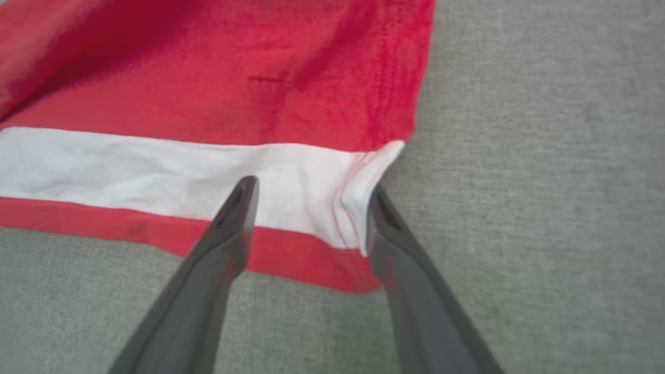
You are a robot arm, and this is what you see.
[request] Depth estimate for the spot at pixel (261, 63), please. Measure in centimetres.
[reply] 12.2 cm
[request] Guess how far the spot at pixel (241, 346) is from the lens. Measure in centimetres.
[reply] 12.0 cm
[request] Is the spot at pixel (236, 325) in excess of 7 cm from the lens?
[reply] yes
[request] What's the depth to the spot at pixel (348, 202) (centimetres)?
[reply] 11.0 cm
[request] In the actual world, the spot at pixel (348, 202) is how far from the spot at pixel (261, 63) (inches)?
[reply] 2.7 in
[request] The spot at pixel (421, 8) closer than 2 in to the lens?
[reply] no
